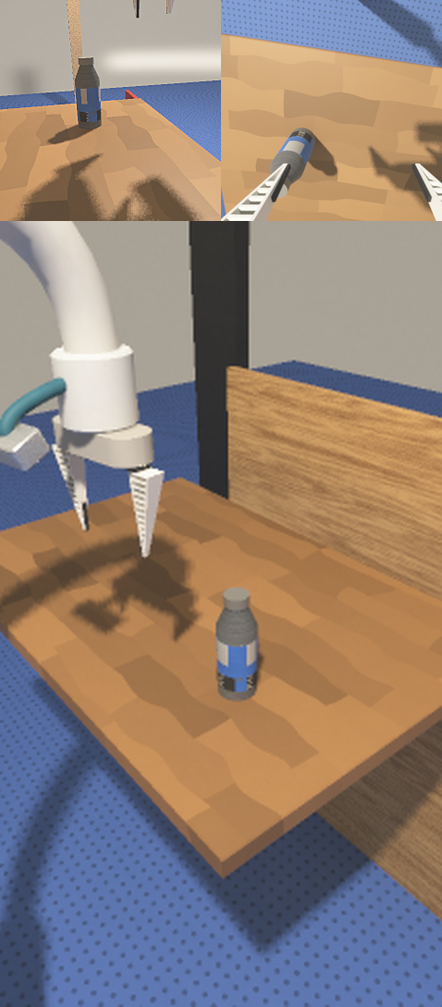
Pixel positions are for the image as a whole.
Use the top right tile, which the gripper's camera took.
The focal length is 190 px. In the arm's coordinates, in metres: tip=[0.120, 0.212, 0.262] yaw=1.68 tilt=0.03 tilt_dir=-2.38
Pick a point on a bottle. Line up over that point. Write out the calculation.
Bottle: pixel (294, 156)
Where the gripper would land: (352, 96)
Offset right in the image ≈ -0.086 m
Offset up in the image ≈ -0.065 m
Image right, in the arm's axes = (cos(yaw), sin(yaw)) = (cos(1.68), sin(1.68)) = (-0.109, 0.994)
Image up, in the arm's axes = (-sin(yaw), cos(yaw)) = (-0.994, -0.109)
Move = offset right × image right + offset up × image up = -0.086 × (-0.109, 0.994) + (-0.065) × (-0.994, -0.109) = (0.074, -0.078) m
New position = tip + move = (0.120, 0.212) + (0.074, -0.078) = (0.194, 0.134) m
Length of the move = √(0.074² + (-0.078)²) = 0.108 m
Lined up to begin with (within 0.02 m)? 0.108 ≥ 0.02, so no
